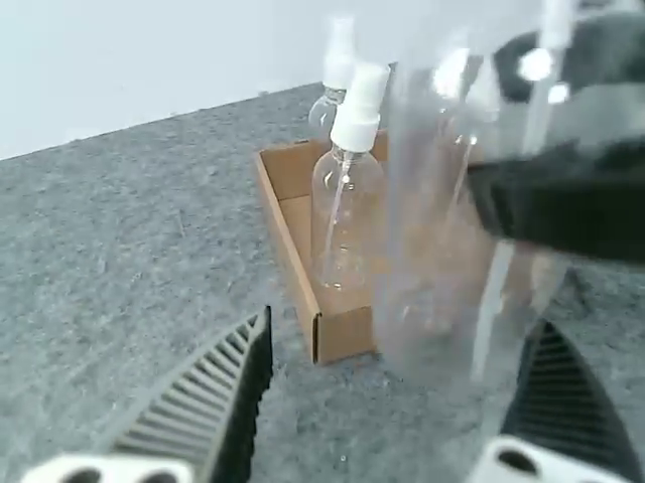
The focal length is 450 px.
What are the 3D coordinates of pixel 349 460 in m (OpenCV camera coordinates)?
(0.014, 0.111, 0.236)

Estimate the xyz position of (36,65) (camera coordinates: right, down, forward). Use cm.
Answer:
(-25.1, -15.9, 40.1)

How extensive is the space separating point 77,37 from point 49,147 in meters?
0.110

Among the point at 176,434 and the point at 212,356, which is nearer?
the point at 176,434

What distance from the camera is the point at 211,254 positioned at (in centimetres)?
34.0

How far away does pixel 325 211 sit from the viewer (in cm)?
26.6

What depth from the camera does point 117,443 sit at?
7.7 cm

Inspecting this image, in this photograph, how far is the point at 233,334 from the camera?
0.369 feet

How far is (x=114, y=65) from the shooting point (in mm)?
430

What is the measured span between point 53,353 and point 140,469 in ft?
0.832

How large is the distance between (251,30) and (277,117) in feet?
0.293

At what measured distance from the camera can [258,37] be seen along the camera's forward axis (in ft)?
1.562

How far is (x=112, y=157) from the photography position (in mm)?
433

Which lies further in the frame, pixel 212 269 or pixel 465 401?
pixel 212 269

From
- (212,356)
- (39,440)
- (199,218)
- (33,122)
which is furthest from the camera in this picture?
(33,122)

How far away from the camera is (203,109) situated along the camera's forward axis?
1.628 ft

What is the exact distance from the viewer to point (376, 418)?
0.251 metres

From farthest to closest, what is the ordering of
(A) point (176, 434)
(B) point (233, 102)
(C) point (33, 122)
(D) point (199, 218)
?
(B) point (233, 102) > (C) point (33, 122) > (D) point (199, 218) > (A) point (176, 434)

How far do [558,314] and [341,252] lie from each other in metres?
0.148

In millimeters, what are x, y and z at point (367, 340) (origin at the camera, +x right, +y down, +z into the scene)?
(27, 57, 270)

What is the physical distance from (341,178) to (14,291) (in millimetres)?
245

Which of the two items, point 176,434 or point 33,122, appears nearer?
point 176,434

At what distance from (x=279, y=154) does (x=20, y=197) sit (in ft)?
0.764
